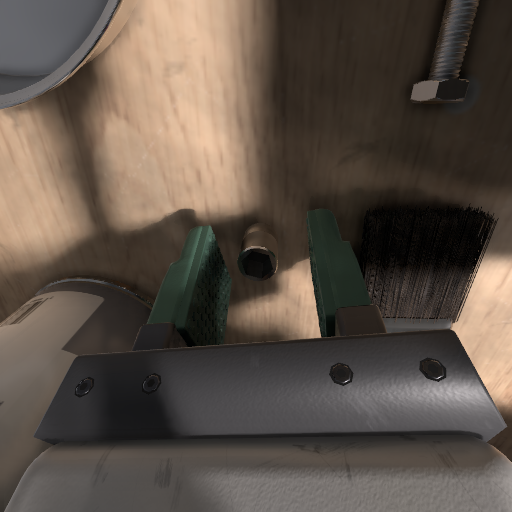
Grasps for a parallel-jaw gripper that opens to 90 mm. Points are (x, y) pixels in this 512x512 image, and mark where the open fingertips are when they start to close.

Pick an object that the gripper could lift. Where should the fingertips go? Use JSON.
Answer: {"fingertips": [[221, 237], [299, 248]]}

